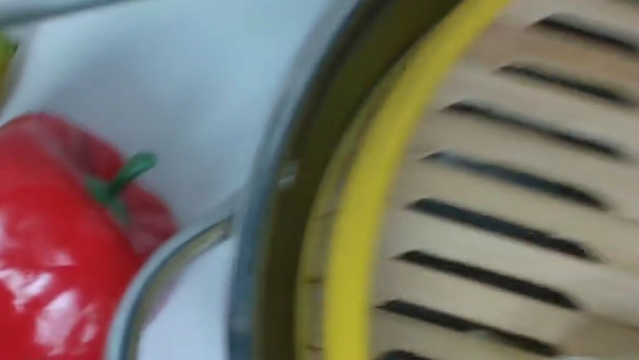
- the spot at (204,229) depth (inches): 10
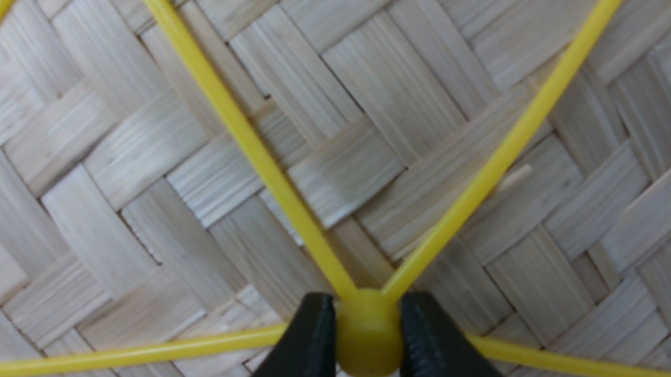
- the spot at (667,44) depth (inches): 4
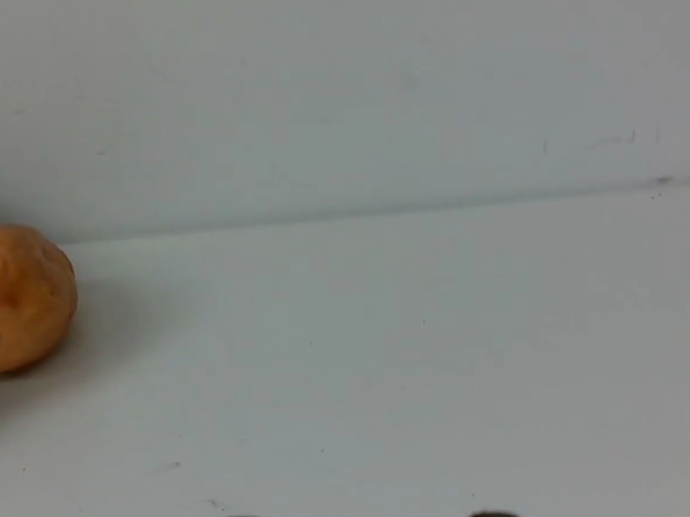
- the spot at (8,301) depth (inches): 17
